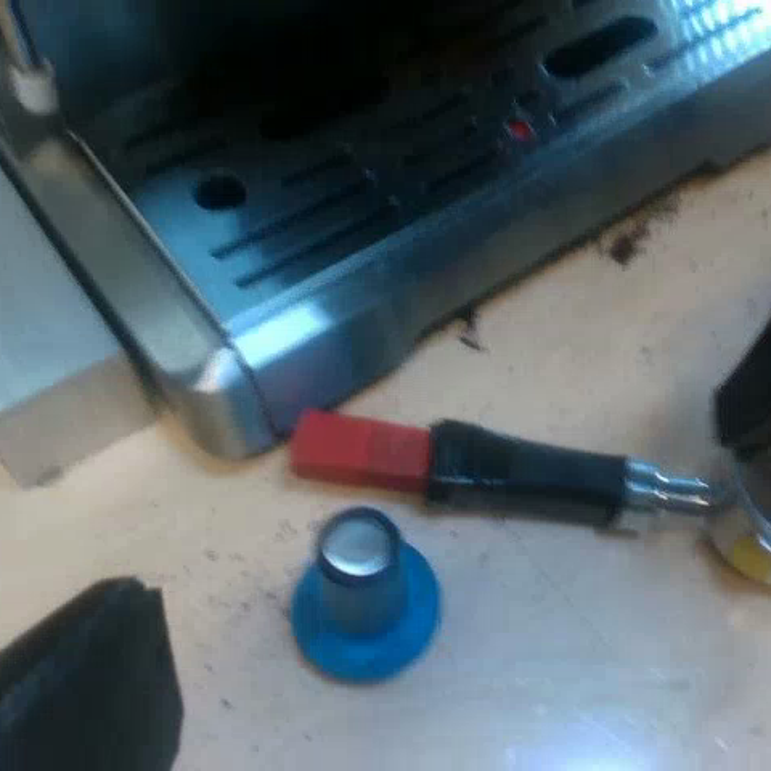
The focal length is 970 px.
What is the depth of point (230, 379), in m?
0.321
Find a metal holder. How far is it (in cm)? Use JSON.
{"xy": [593, 482], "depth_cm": 33.8}
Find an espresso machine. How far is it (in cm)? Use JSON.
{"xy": [432, 193], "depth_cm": 35.8}
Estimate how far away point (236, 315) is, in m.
0.325
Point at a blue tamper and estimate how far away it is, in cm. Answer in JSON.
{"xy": [365, 591], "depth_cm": 27.7}
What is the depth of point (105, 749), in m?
0.101
